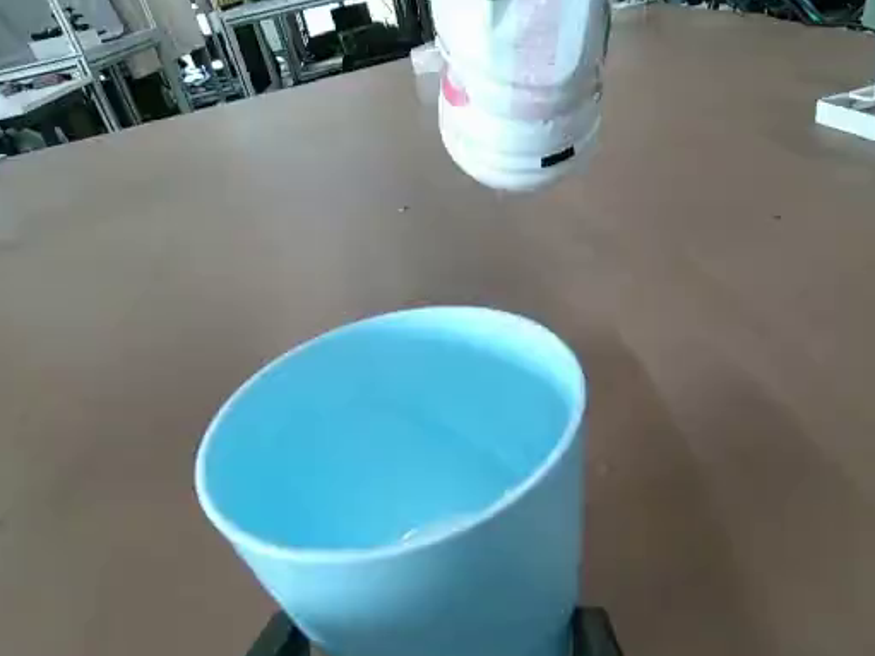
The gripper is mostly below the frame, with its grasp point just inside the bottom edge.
* **the blue ceramic cup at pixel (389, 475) vertical alignment error from the tool axis, hand camera:** up 3.0 cm
* **TCP advance needed to reach the blue ceramic cup:** 3.0 cm
* **required lateral move for the blue ceramic cup:** left
